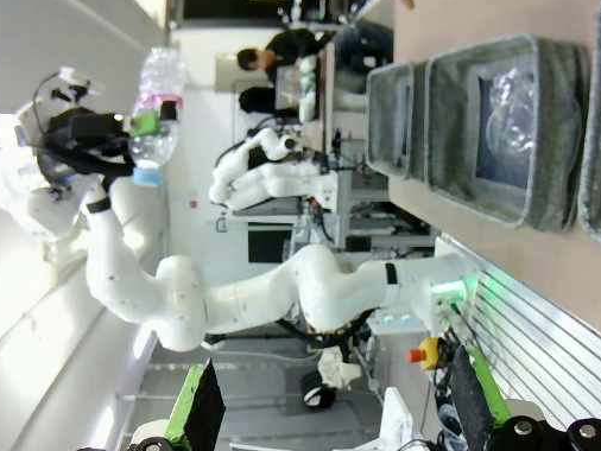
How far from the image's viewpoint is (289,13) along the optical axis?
202.93 inches

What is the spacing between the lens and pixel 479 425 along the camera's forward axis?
4.04 inches

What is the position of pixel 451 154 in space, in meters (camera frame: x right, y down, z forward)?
(0.247, -0.118, 0.678)

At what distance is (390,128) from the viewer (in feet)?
3.33

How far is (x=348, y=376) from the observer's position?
366.4 cm

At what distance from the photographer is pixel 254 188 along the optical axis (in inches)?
99.71

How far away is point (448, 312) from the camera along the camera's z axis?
3.139ft

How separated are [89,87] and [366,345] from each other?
4.08 meters

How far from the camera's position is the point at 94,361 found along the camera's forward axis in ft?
10.00

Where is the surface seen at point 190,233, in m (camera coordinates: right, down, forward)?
(-1.520, 0.096, 5.893)

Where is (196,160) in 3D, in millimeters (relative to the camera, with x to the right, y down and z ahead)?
(-1417, -889, 5784)

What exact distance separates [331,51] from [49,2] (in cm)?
212.6

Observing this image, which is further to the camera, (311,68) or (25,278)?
(311,68)

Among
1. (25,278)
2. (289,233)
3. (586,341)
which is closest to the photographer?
(586,341)

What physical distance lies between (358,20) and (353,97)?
483 millimetres

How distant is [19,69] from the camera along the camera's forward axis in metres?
2.20

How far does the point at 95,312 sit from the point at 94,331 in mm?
163

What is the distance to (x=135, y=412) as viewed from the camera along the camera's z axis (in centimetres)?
354.5

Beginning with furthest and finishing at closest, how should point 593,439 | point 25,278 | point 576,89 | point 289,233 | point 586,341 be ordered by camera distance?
point 289,233, point 25,278, point 586,341, point 576,89, point 593,439

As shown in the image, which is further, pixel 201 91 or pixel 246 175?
pixel 201 91

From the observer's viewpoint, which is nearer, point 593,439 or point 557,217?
point 593,439

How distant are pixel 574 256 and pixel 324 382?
3.54 meters

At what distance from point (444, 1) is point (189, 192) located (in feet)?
17.64
